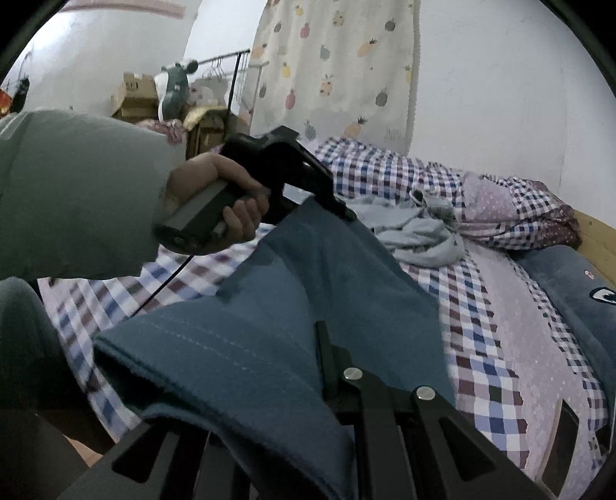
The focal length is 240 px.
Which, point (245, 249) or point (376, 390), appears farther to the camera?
point (245, 249)

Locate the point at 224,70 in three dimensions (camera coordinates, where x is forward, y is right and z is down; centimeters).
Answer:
(128.4, -61.6, -151.8)

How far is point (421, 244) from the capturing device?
1.748 feet

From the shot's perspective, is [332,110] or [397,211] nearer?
[397,211]

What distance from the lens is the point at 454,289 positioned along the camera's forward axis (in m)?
0.427

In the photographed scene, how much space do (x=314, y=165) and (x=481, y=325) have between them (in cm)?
39.2

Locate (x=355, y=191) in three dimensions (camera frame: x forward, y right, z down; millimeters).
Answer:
(877, 199, -293)

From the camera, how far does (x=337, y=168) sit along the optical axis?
34.32 inches

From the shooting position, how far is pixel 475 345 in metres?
0.288

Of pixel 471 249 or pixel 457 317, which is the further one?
pixel 471 249

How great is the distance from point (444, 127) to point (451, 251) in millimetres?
941

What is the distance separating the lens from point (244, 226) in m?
0.214

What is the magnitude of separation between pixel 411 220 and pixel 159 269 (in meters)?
0.627

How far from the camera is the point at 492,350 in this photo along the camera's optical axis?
10.96 inches

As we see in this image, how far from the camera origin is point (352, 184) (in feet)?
2.859

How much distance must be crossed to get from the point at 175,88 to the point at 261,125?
72.2cm

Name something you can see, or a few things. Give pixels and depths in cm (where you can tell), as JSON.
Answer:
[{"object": "fruit-print curtain", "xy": [335, 69], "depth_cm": 106.0}, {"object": "bunched checked duvet", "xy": [512, 208]}, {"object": "teal-blue garment", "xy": [308, 292]}, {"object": "checked bed sheet", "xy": [477, 331], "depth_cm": 32.0}]

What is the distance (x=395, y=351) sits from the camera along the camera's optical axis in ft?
0.541
